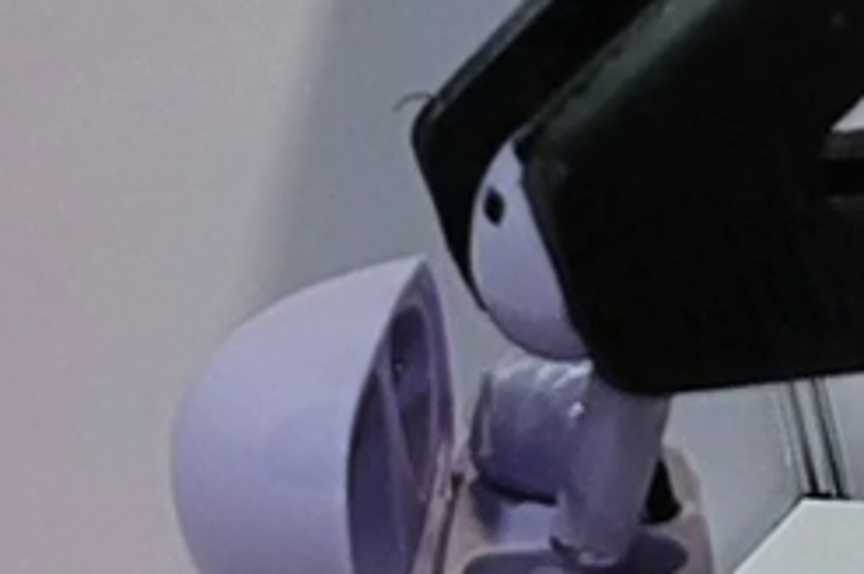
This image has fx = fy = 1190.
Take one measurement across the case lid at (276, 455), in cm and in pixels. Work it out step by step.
True size ≈ 2.0 cm
Edge pixels: (176, 440), (439, 480)
Size in the image = sqrt((439 - 176)^2 + (480 - 440)^2) = 266 px
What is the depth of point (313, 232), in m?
0.617
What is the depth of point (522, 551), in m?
0.081
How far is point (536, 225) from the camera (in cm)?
6.8
